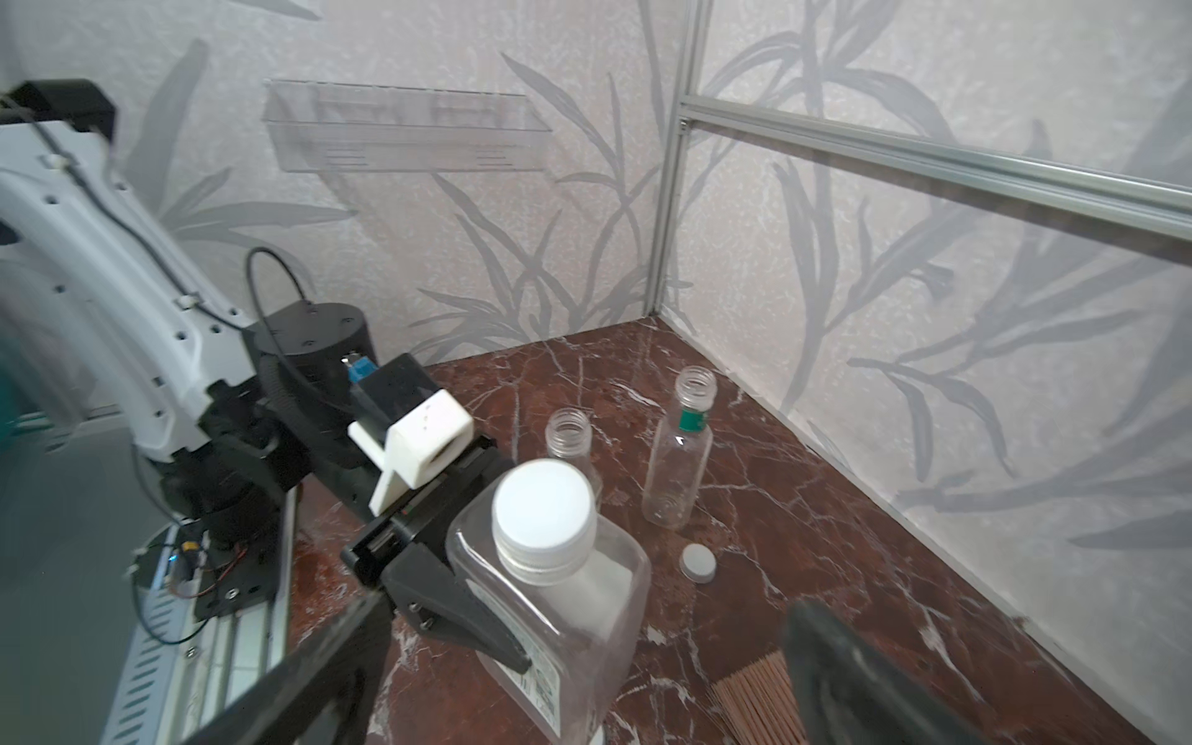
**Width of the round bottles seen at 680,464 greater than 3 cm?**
Yes

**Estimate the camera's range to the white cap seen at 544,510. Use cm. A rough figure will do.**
16 cm

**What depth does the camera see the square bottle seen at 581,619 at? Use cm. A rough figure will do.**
16 cm

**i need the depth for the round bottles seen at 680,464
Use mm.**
471 mm

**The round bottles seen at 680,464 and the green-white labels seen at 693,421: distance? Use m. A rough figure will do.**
0.06 m

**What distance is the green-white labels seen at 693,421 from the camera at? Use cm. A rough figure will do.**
44 cm

